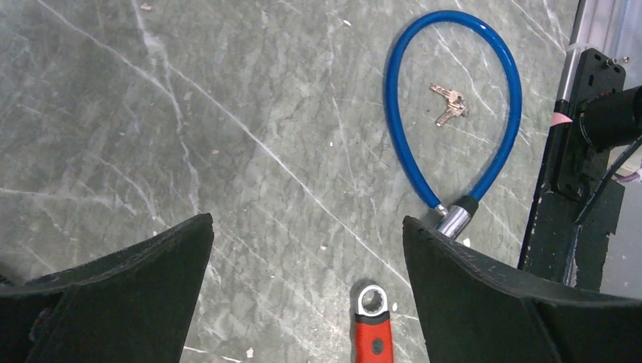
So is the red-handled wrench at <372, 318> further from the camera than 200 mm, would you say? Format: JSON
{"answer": true}

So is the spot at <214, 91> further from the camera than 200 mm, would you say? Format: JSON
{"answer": true}

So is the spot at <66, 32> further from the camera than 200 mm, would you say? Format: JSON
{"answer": true}

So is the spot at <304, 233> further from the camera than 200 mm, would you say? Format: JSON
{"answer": true}

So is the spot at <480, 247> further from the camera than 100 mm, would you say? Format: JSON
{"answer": true}

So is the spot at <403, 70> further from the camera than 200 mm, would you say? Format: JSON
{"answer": true}

